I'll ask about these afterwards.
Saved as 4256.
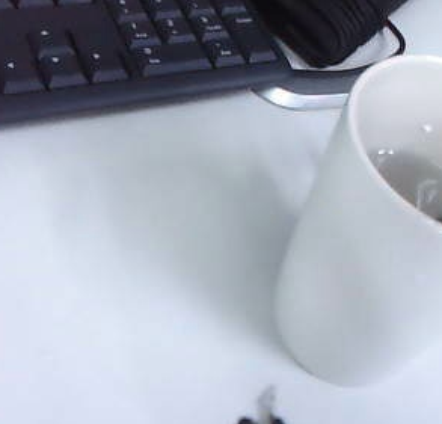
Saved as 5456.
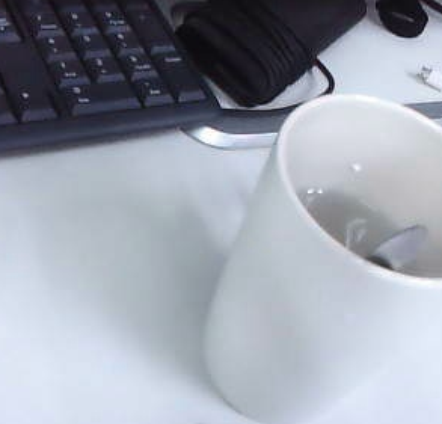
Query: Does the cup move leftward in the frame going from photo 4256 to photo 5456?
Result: yes
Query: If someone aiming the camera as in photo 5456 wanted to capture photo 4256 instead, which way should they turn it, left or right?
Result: left
